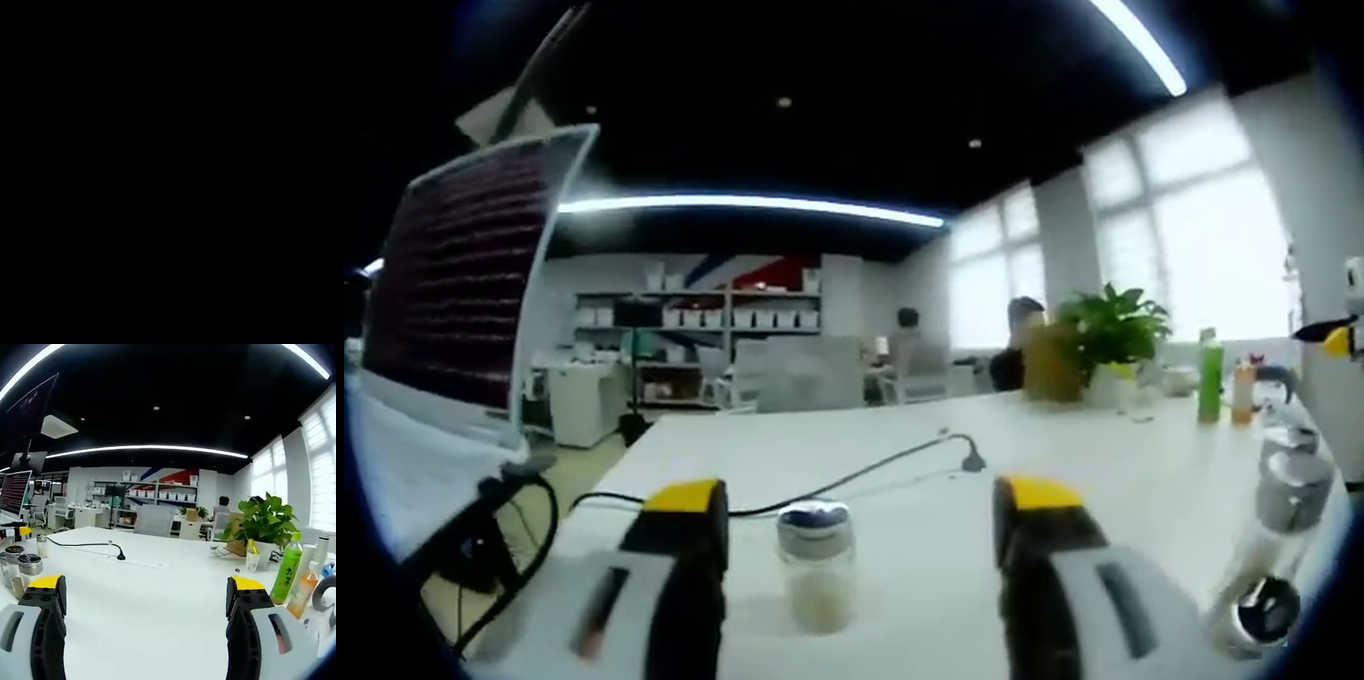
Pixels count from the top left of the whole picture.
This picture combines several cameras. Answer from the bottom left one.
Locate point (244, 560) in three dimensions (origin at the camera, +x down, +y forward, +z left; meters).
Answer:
(0.260, 0.708, -0.431)

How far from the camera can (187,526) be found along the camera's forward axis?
2994 millimetres

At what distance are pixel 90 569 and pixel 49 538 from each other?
43.2cm

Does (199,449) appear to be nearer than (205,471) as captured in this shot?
Yes

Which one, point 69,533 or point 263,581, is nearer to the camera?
point 263,581

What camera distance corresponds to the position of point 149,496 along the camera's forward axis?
517.5 centimetres

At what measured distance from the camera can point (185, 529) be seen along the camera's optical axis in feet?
9.851

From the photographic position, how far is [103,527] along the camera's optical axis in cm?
390.0

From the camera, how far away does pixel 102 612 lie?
0.791 ft

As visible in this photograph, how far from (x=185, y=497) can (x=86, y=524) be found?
130.67 inches

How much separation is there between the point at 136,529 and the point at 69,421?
262.6 centimetres

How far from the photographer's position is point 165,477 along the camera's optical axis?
523.4cm

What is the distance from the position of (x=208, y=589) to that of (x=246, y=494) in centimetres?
439.6

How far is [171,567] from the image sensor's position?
562 millimetres

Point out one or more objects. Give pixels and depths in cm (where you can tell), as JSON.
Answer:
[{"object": "green bottle", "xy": [288, 566]}, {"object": "plant", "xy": [264, 519], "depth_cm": 56.3}, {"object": "orange bottle", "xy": [303, 590]}]

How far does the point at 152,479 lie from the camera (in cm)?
523.4

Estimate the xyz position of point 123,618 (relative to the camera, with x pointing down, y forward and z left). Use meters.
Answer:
(0.225, 0.239, 0.084)

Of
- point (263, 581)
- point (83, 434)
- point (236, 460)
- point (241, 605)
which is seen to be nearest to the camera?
point (241, 605)
